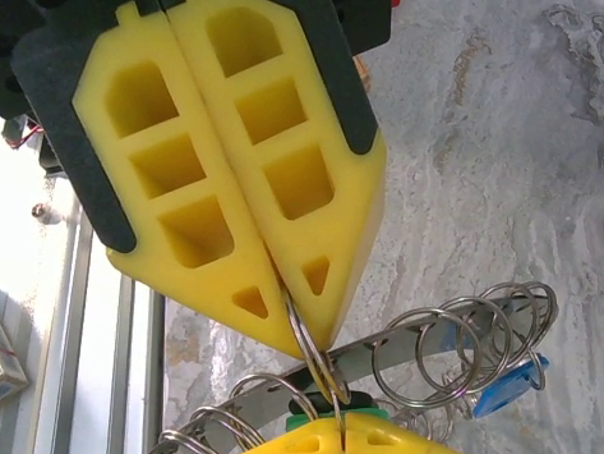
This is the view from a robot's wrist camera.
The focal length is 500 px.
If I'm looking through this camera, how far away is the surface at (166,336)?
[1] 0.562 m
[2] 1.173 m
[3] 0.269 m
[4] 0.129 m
3
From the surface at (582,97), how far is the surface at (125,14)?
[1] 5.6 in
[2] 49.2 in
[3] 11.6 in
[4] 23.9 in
3
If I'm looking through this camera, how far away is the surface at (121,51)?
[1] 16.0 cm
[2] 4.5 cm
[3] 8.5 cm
3
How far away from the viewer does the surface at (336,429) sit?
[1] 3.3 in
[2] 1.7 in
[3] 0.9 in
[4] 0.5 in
1
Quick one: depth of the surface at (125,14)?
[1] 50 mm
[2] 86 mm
2
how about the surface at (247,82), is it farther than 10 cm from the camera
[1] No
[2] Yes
1
